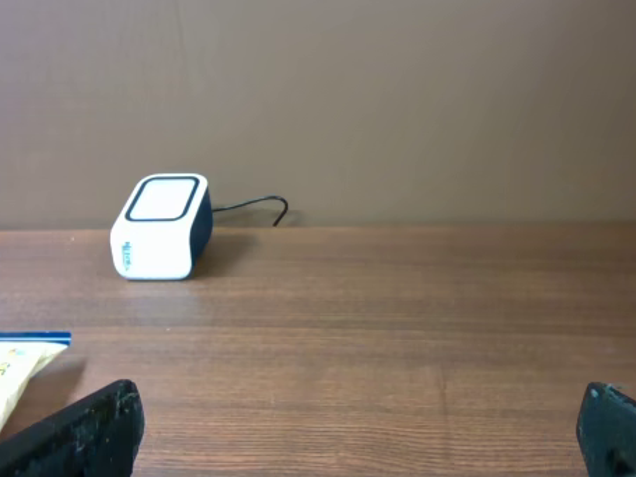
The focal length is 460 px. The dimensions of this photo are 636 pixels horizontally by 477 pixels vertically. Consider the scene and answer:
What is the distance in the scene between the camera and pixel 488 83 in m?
0.541

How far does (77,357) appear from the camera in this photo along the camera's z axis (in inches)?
16.15

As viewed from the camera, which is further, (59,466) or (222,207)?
(222,207)

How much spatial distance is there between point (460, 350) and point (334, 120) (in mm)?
337

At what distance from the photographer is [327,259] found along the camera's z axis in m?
0.542

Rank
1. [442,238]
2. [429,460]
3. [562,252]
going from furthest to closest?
[442,238] > [562,252] > [429,460]

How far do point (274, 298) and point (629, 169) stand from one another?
490mm

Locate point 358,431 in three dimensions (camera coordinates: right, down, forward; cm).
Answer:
(2.9, 13.3, 31.1)

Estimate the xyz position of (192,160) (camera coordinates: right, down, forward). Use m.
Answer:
(-0.167, -0.106, 0.629)

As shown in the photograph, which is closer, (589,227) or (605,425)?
(605,425)

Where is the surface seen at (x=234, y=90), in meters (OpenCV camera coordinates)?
(-0.104, -0.187, 0.582)

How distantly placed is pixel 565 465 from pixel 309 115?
1.525ft

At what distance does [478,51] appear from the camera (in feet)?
1.730

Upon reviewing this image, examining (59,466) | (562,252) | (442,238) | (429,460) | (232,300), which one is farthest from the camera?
(442,238)

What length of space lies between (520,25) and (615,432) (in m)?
0.551

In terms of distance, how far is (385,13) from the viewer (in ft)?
1.717

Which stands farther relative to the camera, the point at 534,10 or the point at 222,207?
the point at 222,207

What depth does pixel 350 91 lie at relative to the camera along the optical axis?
1.855ft

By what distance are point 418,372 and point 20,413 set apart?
11.82 inches

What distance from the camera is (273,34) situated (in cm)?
54.9

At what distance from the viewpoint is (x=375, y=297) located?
1.516ft

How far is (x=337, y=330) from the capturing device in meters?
0.415

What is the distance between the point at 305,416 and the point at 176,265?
254 millimetres
